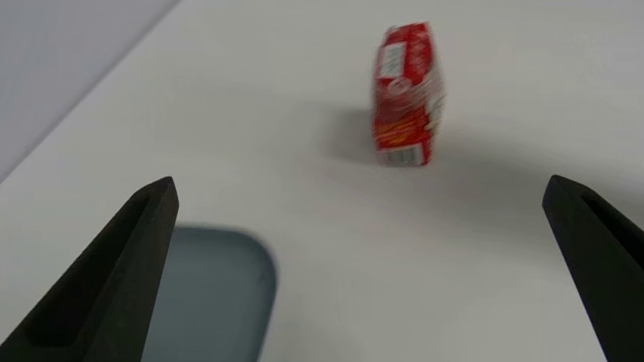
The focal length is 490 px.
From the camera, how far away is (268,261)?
32.7 cm

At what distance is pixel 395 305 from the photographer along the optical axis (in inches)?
11.32

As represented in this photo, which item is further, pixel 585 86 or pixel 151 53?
pixel 151 53

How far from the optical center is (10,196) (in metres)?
0.43

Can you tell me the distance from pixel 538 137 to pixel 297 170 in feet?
0.57

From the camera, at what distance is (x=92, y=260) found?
91mm

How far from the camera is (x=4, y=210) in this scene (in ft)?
1.38

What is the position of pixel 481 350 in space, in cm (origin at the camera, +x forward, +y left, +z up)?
(26.0, -8.8, -9.3)

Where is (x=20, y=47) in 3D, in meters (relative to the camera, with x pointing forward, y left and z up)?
(0.440, 0.265, 0.117)

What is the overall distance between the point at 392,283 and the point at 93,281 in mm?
230

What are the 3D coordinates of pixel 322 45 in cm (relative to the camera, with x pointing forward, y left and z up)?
(45.7, 0.0, 12.4)

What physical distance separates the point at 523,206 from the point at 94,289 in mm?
279

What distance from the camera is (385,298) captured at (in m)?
0.29

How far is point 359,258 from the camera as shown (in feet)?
1.02

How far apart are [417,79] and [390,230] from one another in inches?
3.84

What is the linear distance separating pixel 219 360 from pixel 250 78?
10.27 inches

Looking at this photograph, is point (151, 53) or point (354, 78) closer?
point (354, 78)

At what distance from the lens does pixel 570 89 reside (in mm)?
357

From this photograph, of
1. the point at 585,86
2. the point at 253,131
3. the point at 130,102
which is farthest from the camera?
the point at 130,102

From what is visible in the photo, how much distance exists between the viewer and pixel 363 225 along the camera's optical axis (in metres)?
0.33

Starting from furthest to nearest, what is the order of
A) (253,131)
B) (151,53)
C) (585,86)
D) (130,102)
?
(151,53)
(130,102)
(253,131)
(585,86)

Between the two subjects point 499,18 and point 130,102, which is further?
point 130,102

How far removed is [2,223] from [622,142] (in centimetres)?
48.2
